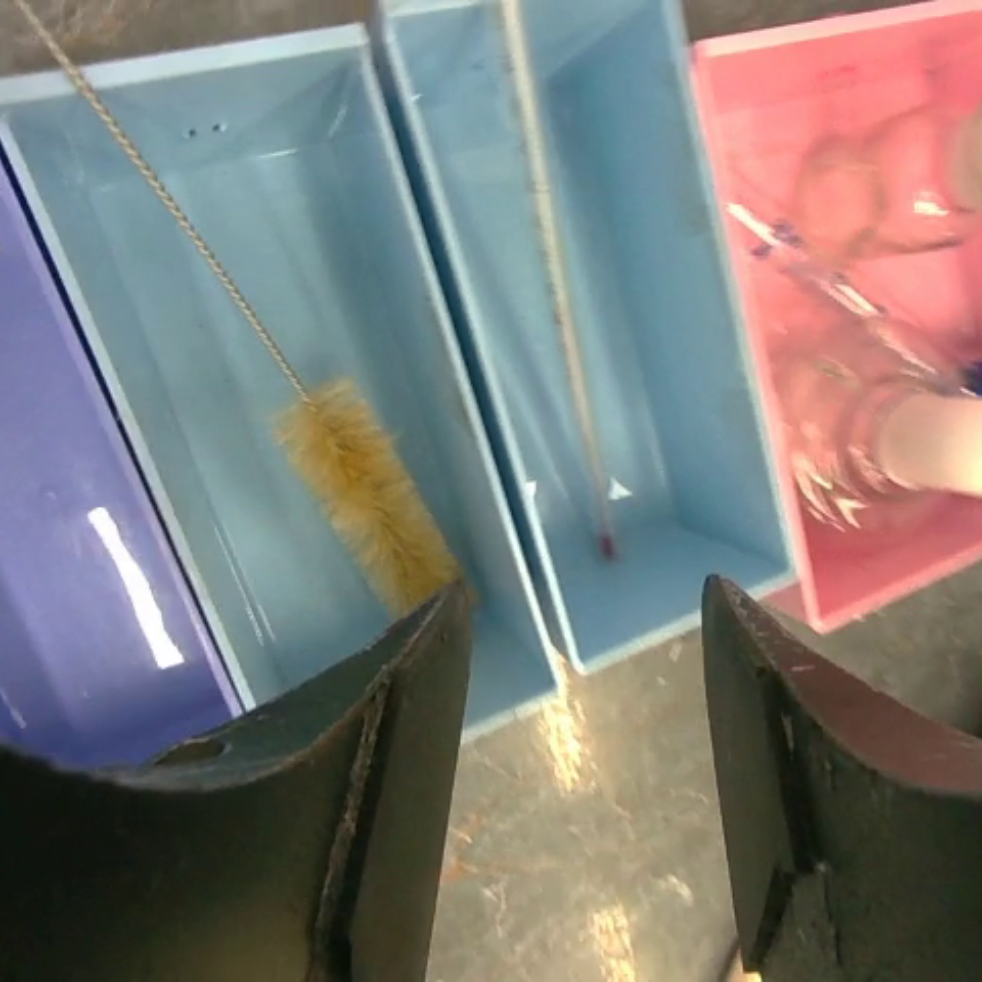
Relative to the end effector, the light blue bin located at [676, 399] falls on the right.
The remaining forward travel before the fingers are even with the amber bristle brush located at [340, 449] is 61 millimetres.
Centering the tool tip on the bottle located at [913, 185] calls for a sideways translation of 101 millimetres right.
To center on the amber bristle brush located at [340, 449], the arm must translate left.
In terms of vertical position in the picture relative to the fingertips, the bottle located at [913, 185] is further up.
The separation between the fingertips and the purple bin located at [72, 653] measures 174 millimetres.
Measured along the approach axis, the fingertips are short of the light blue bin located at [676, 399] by 113 millimetres.
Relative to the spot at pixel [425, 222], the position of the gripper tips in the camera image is lower.
